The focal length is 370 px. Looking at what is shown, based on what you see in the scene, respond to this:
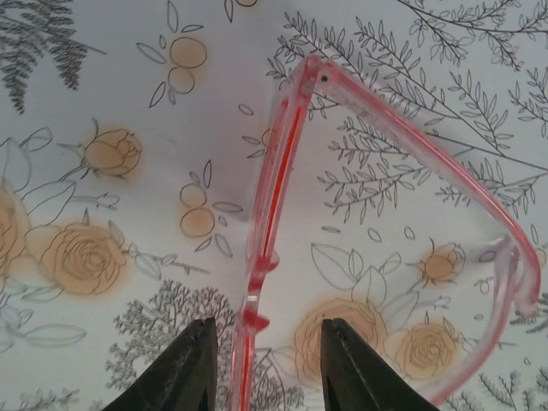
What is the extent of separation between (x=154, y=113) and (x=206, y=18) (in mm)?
39

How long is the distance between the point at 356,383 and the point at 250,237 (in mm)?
86

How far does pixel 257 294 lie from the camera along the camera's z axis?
14.6 centimetres

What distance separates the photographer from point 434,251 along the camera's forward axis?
15.9 centimetres

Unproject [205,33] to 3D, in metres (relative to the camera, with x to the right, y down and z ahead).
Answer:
(-0.025, -0.061, 0.131)

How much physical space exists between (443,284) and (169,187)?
4.79 inches

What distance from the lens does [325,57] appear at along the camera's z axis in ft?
0.459

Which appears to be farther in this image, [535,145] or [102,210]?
[535,145]

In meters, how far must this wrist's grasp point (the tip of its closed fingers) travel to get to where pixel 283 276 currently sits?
0.052

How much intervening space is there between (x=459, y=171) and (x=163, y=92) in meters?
0.122

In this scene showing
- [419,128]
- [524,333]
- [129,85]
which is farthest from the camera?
[524,333]

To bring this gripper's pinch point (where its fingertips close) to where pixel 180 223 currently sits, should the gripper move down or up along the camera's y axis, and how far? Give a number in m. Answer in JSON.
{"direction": "up", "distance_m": 0.027}

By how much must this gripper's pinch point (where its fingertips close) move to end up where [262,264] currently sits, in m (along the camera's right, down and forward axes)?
(-0.003, -0.011, 0.050)

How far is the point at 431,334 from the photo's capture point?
0.536 ft

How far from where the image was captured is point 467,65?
0.498 feet

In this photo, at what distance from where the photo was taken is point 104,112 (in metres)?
0.127

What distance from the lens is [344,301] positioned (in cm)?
15.3

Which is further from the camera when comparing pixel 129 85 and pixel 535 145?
pixel 535 145

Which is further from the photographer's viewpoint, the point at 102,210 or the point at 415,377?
the point at 415,377

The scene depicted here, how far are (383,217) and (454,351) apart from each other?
0.235 ft

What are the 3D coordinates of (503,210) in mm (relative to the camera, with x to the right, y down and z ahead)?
(99, 2, 162)

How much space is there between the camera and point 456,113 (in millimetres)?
153

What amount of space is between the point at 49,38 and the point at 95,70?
0.69 inches

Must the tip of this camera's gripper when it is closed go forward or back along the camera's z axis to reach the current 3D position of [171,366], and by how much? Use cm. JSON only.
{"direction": "back", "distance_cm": 2.9}

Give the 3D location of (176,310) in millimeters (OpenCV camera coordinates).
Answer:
(-37, 40, 140)

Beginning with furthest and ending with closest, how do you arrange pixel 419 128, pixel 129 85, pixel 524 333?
pixel 524 333 > pixel 419 128 > pixel 129 85

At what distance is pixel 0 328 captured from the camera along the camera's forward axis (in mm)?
129
